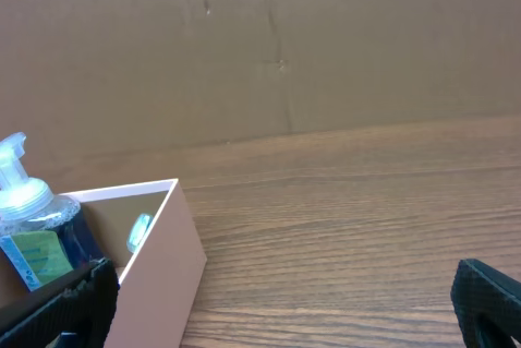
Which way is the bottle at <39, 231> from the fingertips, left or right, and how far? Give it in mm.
Estimate: 217 millimetres left.
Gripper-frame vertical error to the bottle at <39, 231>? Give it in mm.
Go 126 millimetres down.
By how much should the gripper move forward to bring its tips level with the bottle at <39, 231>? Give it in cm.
18.2 centimetres ahead.
